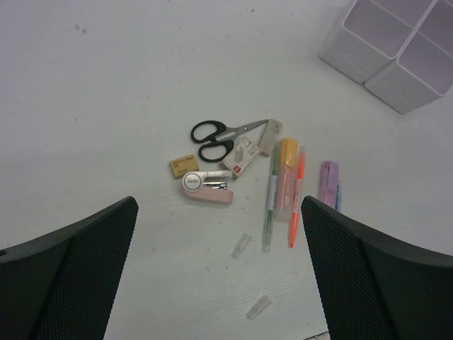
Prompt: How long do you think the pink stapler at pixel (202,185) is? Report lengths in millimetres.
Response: 55 mm, roughly.

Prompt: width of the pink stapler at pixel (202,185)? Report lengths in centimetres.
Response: Best guess: 3.6 cm.

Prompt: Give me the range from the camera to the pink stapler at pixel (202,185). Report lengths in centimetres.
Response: The pink stapler at pixel (202,185) sits about 33.4 cm away.

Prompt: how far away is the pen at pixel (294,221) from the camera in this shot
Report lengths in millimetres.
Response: 372 mm or so.

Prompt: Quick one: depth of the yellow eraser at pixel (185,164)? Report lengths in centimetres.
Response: Around 35.0 cm.

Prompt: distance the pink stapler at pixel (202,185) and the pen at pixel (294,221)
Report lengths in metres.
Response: Straight line: 0.136 m.

